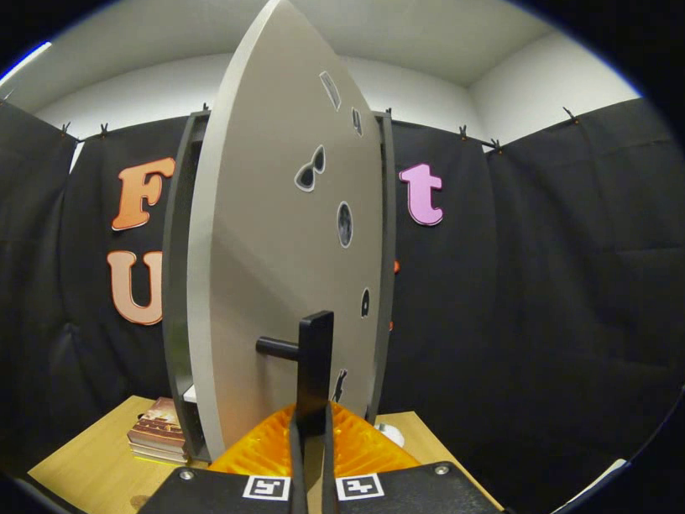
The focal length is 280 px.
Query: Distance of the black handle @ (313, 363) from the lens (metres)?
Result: 0.124
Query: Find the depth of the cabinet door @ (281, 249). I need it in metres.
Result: 0.156
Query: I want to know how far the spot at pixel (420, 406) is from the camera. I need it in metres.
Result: 0.923
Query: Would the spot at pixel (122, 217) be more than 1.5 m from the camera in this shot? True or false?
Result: false
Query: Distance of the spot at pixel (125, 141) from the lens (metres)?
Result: 0.710
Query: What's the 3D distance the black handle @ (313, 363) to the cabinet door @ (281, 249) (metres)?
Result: 0.076
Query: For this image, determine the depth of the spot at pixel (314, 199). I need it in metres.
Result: 0.197
